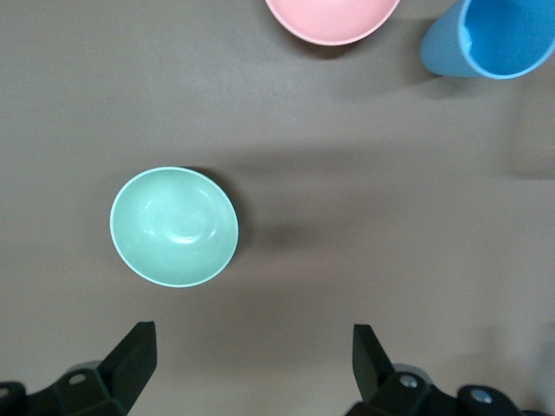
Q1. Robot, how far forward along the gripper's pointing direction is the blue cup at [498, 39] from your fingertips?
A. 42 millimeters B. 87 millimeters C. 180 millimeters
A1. C. 180 millimeters

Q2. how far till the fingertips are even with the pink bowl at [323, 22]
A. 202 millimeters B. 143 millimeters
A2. A. 202 millimeters

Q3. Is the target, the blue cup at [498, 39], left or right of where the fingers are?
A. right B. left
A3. A. right

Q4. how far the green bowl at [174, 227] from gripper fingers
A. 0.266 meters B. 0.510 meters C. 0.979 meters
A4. A. 0.266 meters

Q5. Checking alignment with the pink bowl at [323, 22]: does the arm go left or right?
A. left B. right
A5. B. right

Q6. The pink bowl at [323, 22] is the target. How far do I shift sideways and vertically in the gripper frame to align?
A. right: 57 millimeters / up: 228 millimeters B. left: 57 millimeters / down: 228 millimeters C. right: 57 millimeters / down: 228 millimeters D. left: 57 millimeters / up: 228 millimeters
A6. A. right: 57 millimeters / up: 228 millimeters

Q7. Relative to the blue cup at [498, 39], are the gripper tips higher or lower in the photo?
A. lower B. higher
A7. A. lower

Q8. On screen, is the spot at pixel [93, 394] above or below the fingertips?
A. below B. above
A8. A. below

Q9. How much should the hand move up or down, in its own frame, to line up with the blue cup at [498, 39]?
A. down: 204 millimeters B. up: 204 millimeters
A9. B. up: 204 millimeters

